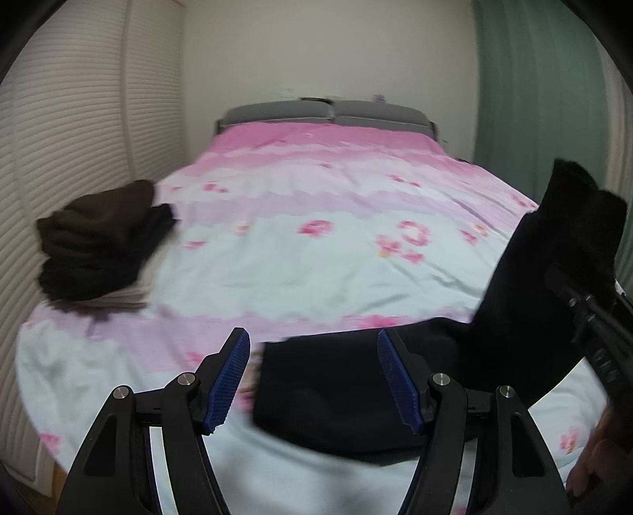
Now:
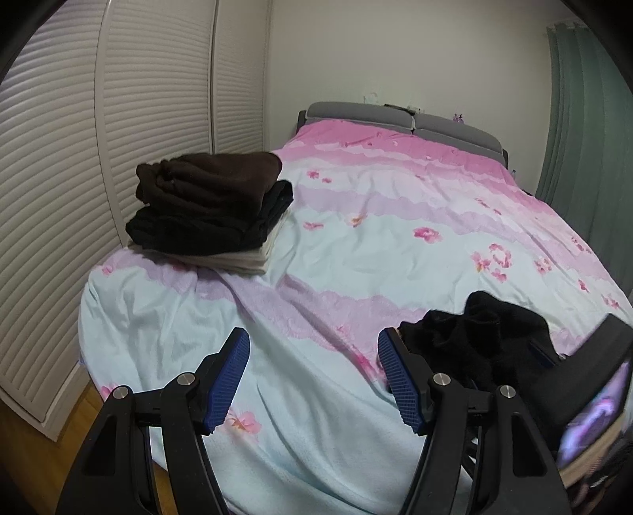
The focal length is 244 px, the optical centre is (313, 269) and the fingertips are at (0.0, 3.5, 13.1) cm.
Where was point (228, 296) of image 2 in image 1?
[113, 336]
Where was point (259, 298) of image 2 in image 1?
[137, 334]
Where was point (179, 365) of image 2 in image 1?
[80, 407]
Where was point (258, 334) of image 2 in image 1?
[130, 370]
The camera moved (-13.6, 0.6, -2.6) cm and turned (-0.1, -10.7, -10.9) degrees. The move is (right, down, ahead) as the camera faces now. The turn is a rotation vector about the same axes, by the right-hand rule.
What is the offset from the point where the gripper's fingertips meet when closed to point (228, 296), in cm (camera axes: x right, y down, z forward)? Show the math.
Same point in image 1: (113, 336)
Lens distortion: too large to triangulate
Depth by eye ≈ 34.4 cm
Right of the camera ≈ -12.6 cm
Down from the camera ≈ 4.0 cm
Offset = (right, down, depth) - fingertips = (-12.6, 4.0, 34.4) - (0.0, 3.5, 13.1) = (-12.6, 0.5, 21.3) cm
If I closed now, would that point be between the fingertips? no
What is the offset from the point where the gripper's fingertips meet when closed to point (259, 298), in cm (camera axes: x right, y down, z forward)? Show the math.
Same point in image 1: (137, 334)
Lens distortion: too large to triangulate
Depth by eye ≈ 35.2 cm
Right of the camera ≈ -7.9 cm
Down from the camera ≈ 4.3 cm
Offset = (right, down, depth) - fingertips = (-7.9, 4.3, 35.2) - (0.0, 3.5, 13.1) = (-7.9, 0.8, 22.1) cm
If I closed now, would that point be between the fingertips? no
